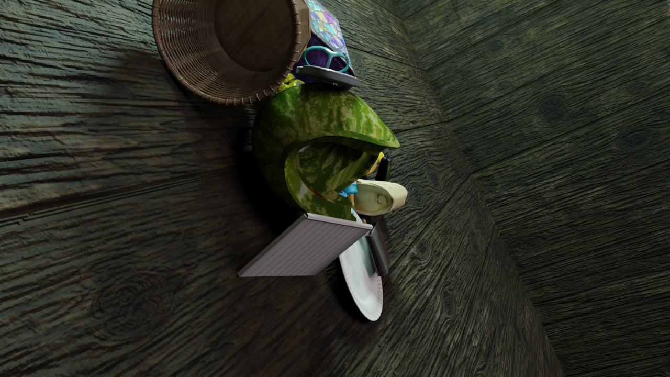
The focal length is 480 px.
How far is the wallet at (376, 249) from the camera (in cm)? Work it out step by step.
Edges: (373, 224), (388, 272)
Physical span ~ 11.6 cm
Span in pixels = sqrt((388 - 373)**2 + (272 - 224)**2) = 50 px
Distance from the camera = focal length * physical span / span in pixels = 480 * 11.6 / 50 = 111.4 cm
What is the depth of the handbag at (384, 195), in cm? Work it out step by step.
Edges: (355, 196), (407, 196)
Physical span ~ 12.5 cm
Span in pixels = 407 - 355 = 52 px
Distance from the camera = focal length * physical span / span in pixels = 480 * 12.5 / 52 = 115.4 cm
